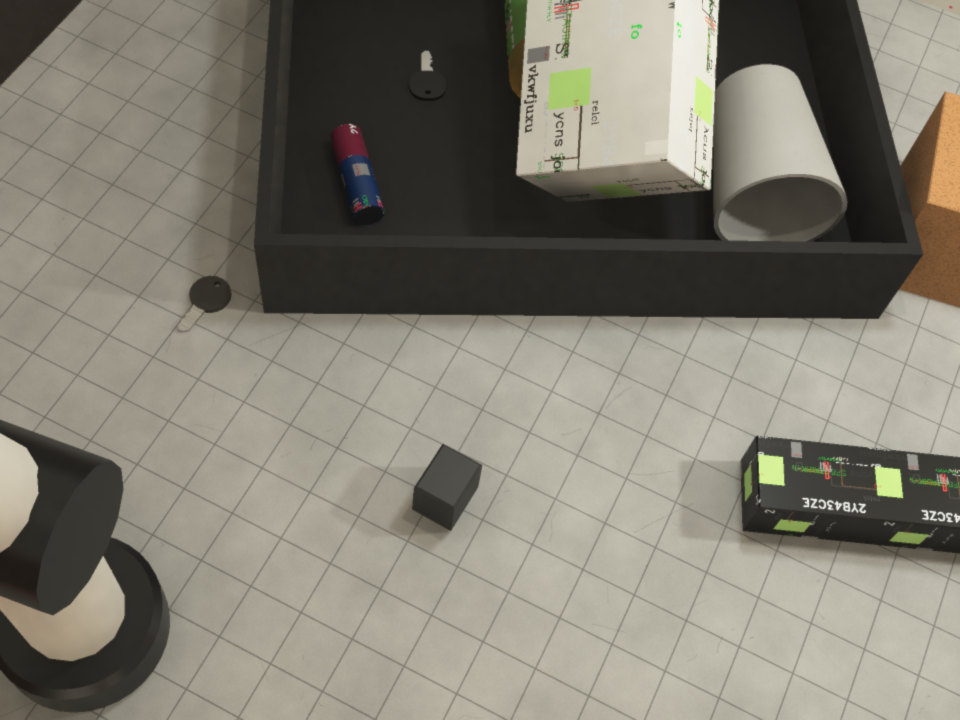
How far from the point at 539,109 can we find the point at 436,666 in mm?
334

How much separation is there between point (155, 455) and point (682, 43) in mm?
391

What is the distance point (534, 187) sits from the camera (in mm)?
826

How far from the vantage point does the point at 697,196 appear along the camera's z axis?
83.3cm

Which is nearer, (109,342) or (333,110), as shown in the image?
(109,342)

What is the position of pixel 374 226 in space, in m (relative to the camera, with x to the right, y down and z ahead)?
(-0.070, -0.088, 0.800)

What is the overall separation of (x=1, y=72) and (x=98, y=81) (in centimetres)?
43.3

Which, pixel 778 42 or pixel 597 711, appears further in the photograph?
pixel 778 42

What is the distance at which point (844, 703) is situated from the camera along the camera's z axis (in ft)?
2.196

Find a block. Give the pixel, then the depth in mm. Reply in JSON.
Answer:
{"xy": [446, 487], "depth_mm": 678}

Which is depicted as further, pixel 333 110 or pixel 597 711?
pixel 333 110

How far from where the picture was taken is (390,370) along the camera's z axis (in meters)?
0.751

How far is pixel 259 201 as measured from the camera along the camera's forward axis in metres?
0.714

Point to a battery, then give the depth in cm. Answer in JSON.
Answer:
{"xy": [357, 174], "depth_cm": 79.4}

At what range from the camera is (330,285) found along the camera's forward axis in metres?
0.739

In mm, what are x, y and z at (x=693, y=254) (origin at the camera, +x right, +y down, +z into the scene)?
(128, -63, 724)

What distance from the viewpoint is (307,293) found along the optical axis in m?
0.746

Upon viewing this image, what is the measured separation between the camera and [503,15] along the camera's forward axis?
90.3cm

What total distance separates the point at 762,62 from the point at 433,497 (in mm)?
441
